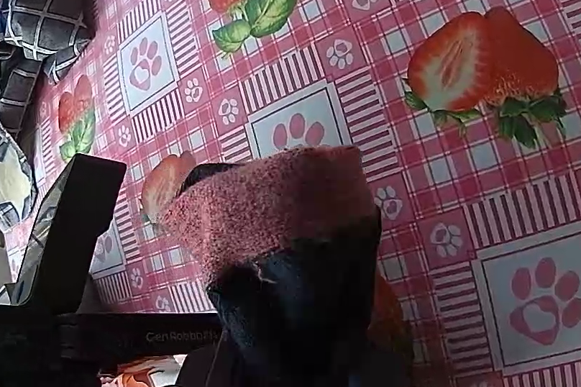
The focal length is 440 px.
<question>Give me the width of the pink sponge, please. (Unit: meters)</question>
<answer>0.020</answer>
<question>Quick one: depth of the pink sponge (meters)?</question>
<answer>0.094</answer>
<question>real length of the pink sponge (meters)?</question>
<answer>0.046</answer>
